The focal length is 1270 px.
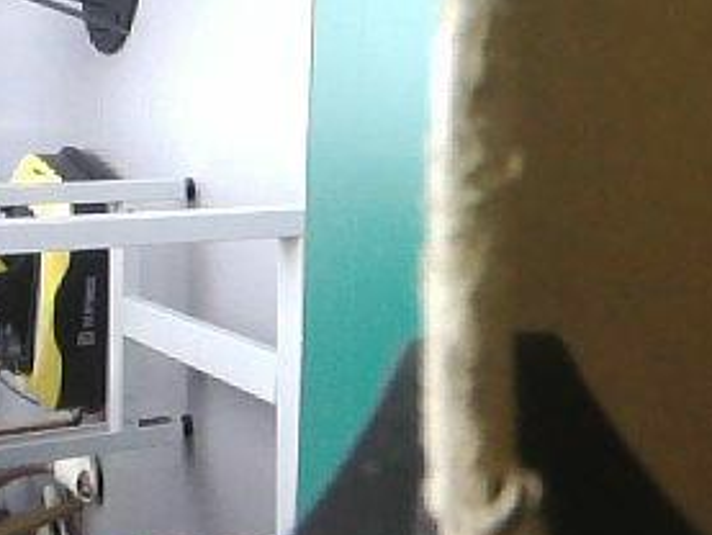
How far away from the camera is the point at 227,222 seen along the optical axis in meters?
2.12

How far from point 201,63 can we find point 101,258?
55.7 centimetres

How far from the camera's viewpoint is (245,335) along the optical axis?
2.54m

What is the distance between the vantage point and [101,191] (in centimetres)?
296.5

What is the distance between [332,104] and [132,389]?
2605 millimetres

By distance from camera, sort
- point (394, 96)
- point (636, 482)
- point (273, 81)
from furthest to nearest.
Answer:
point (273, 81) → point (394, 96) → point (636, 482)

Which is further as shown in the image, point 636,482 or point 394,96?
point 394,96

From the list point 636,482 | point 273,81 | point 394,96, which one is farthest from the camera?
point 273,81

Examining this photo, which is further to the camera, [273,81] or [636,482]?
[273,81]

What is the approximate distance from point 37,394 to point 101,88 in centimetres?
80.3

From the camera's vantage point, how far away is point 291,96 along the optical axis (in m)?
2.48

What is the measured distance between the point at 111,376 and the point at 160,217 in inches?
41.32

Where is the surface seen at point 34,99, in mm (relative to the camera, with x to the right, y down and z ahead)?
(-975, -519, 3954)

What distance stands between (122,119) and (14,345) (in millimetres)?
693

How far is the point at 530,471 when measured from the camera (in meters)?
0.09

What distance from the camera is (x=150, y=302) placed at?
2.91m

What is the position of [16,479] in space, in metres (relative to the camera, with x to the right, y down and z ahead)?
(-0.904, 0.557, 3.654)

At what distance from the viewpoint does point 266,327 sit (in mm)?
2480

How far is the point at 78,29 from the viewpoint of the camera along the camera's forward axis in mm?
3611

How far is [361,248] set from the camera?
0.57 metres

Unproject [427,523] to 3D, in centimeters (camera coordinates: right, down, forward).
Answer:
(0.5, 1.7, 8.7)

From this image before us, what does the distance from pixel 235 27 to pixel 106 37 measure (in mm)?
788
